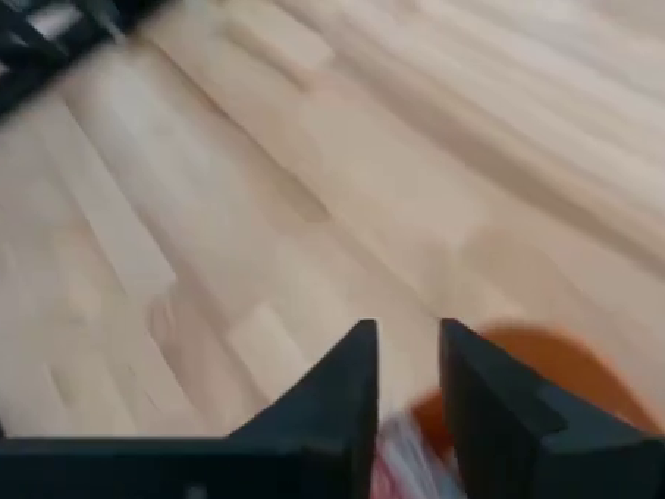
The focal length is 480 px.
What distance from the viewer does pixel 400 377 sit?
32.9cm

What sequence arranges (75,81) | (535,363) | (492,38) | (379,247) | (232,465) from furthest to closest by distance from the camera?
(75,81) → (492,38) → (379,247) → (535,363) → (232,465)

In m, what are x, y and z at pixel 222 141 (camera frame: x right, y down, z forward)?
(-0.114, -0.112, 0.506)

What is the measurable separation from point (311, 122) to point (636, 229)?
305mm

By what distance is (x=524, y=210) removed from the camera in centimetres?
35.8

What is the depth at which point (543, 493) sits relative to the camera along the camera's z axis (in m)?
0.058

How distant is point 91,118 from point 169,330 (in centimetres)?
33.4

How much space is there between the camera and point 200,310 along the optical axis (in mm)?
415

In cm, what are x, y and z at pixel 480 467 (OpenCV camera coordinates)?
(2.6, 3.8, 7.9)

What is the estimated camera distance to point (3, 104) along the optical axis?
0.656 meters

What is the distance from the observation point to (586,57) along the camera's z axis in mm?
407

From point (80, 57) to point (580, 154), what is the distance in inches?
25.70

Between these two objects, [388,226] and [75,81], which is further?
[75,81]

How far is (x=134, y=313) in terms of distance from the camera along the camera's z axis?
1.434 feet

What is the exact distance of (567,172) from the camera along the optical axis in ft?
1.185

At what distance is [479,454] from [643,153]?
0.359m

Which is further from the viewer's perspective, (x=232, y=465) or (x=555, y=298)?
(x=555, y=298)
